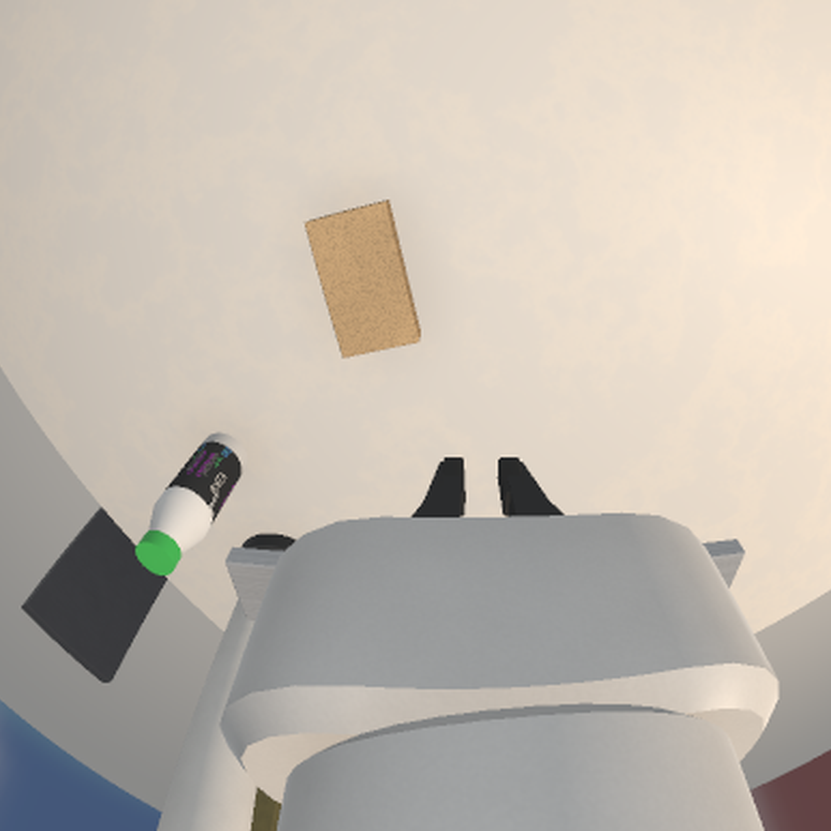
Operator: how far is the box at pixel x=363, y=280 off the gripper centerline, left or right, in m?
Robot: Should be 0.066 m to the left.
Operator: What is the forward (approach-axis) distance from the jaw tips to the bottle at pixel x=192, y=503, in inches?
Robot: Roughly 4.9 in.
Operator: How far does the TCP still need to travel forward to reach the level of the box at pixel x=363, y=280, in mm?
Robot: About 190 mm, forward only.
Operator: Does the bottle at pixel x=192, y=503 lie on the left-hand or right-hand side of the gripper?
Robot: Confirmed: left.
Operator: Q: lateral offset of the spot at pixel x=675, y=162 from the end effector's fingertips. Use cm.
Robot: From here, 14.9 cm to the right.
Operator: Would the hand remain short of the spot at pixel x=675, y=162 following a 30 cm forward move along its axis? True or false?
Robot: false
